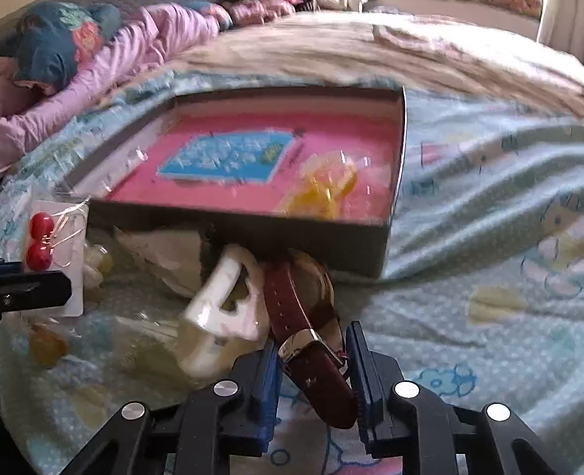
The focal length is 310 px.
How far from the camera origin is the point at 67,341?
0.153 meters

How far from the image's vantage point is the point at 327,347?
0.325 ft

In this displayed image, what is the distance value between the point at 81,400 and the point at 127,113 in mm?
536

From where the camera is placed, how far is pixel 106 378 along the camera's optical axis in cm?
13.5

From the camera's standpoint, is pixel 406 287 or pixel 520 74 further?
pixel 520 74

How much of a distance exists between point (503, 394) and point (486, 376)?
0.013 m

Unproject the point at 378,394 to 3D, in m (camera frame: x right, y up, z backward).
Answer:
(0.023, -0.042, -0.072)

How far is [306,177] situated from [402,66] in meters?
0.424

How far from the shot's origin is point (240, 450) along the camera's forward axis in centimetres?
6.2

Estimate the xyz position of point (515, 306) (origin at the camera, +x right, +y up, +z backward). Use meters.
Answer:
(0.123, -0.036, -0.133)

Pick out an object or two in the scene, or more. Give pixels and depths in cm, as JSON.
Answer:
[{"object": "dark red watch", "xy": [302, 326], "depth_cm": 10.7}, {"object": "white strap", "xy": [219, 305], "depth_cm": 11.6}, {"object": "box", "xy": [297, 230], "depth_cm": 15.5}]

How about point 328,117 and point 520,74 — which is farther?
point 520,74

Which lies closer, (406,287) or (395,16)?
(406,287)

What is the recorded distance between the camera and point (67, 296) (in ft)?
0.420

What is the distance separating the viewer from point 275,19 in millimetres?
1287

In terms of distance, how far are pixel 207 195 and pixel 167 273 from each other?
90 millimetres

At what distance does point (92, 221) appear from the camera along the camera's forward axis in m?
0.224

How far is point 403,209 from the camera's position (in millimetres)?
204
